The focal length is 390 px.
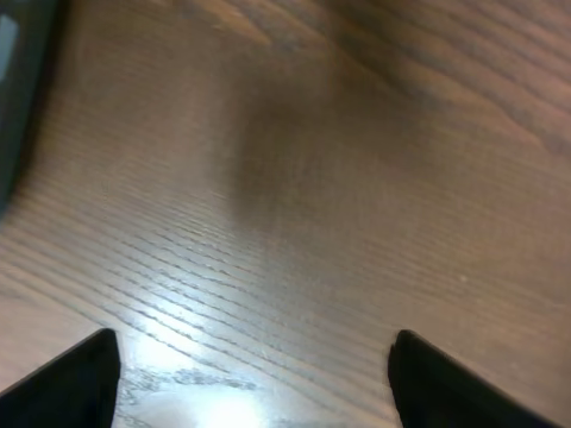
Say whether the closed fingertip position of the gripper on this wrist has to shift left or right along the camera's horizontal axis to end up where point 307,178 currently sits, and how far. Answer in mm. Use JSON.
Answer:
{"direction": "right", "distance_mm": 21}

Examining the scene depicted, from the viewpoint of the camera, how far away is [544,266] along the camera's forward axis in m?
0.229

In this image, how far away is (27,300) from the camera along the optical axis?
0.675 feet

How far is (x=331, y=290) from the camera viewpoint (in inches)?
8.67

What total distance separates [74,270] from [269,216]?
11.4 centimetres

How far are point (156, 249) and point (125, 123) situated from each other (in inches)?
2.83

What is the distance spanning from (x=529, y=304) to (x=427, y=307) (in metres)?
0.058

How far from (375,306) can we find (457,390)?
6.24 inches

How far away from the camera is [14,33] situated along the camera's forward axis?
15.5cm

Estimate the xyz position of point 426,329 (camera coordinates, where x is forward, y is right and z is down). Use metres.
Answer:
(0.226, 0.079, 0.066)

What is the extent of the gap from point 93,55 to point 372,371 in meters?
0.236

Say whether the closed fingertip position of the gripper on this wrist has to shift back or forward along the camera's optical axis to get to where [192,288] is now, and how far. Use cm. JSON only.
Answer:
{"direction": "forward", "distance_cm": 11.9}

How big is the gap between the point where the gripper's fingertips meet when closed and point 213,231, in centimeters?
12.4

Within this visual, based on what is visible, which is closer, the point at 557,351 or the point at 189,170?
the point at 189,170

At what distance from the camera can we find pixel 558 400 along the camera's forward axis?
0.234 m

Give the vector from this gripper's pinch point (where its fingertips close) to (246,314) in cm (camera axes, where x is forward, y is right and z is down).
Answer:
(12.2, -1.3, 2.3)

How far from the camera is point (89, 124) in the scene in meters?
0.204

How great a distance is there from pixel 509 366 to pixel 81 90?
287 millimetres

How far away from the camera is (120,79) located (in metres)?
0.204

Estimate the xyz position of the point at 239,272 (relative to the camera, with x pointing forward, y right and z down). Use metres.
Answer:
(0.215, -0.026, 0.033)

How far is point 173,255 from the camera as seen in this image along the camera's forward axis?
212 mm

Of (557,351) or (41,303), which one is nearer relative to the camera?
(41,303)

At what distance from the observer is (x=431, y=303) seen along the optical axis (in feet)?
0.738

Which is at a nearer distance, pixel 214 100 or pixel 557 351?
pixel 214 100

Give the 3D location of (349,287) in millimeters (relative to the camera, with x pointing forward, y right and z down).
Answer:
(221, 35, 41)
